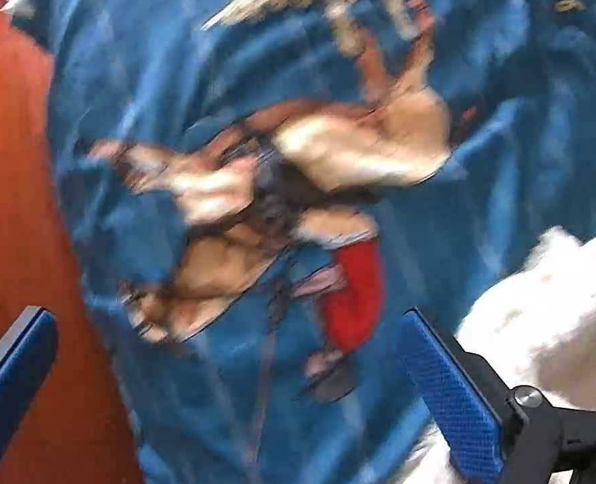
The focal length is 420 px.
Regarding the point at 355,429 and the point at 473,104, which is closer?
the point at 355,429

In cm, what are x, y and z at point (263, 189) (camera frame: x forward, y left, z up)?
(24.8, 2.0, 3.1)

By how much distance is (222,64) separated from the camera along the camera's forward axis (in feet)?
0.840

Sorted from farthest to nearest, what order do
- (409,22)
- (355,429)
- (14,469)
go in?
(14,469), (409,22), (355,429)

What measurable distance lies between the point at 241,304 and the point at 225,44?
6.86 inches

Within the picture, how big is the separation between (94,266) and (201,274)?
9.0 centimetres

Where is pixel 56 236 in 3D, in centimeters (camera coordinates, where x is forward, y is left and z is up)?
(64.5, 42.5, 0.0)

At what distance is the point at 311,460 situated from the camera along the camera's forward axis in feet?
0.754

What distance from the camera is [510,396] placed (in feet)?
0.254

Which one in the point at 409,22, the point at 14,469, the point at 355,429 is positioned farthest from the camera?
the point at 14,469

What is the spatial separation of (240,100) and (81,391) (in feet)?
1.977

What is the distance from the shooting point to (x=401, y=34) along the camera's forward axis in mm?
286

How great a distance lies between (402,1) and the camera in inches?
11.43

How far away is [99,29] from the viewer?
0.264 metres

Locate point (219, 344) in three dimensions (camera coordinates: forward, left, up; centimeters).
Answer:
(23.7, 4.5, -6.1)

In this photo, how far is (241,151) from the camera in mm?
250

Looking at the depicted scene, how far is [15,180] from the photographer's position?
25.36 inches

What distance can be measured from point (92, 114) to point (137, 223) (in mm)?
95

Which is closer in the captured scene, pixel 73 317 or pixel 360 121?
pixel 360 121

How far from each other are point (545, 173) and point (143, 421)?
364mm

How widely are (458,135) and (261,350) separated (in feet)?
0.669

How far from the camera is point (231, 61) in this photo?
0.841ft

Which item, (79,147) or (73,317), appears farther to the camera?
(73,317)
